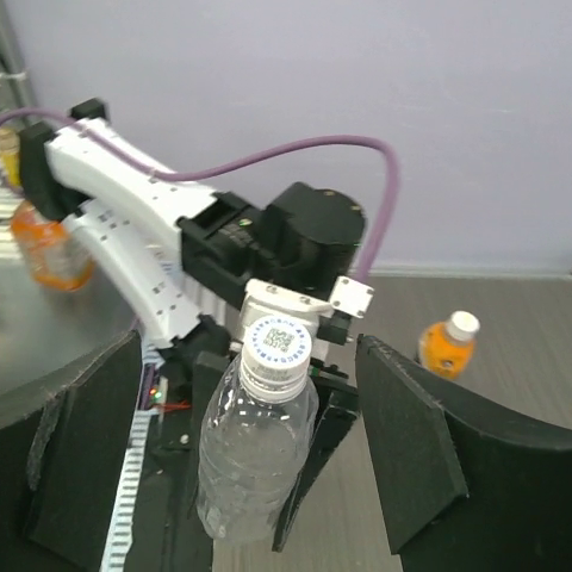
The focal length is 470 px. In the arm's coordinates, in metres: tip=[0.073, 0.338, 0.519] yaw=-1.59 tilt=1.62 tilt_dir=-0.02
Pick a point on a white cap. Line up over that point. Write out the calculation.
White cap: at (275, 352)
Where the gripper would land: (237, 482)
Gap right in the picture ≈ 0.014 m
Gap up in the picture ≈ 0.022 m
Picture right, in the arm's axes = (cos(yaw), sin(yaw)) = (cos(-1.59), sin(-1.59)) = (-0.019, -1.000)
Picture up, in the arm's axes = (-sin(yaw), cos(yaw)) = (1.000, -0.019)
Move = gap right × picture right + gap up × picture up = 0.014 × (-0.019, -1.000) + 0.022 × (1.000, -0.019) = (0.022, -0.014) m
Goal = tip + move = (0.073, 0.338) + (0.022, -0.014) = (0.095, 0.324) m
Length of the move = √(0.022² + (-0.014)²) = 0.026 m
Already lined up (within 0.02 m)? 0.026 ≥ 0.02, so no
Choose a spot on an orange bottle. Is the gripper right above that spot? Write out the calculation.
Orange bottle: at (448, 342)
Where the gripper would land: (237, 482)
Gap right in the picture ≈ 0.241 m
Gap up in the picture ≈ 0.227 m
Picture right, in the arm's axes = (cos(yaw), sin(yaw)) = (cos(-1.59), sin(-1.59)) = (-0.019, -1.000)
Picture up, in the arm's axes = (-sin(yaw), cos(yaw)) = (1.000, -0.019)
Move = gap right × picture right + gap up × picture up = 0.241 × (-0.019, -1.000) + 0.227 × (1.000, -0.019) = (0.222, -0.245) m
Goal = tip + move = (0.073, 0.338) + (0.222, -0.245) = (0.295, 0.093) m
Length of the move = √(0.222² + (-0.245)²) = 0.331 m
Lined up (within 0.02 m)? 0.331 ≥ 0.02, so no
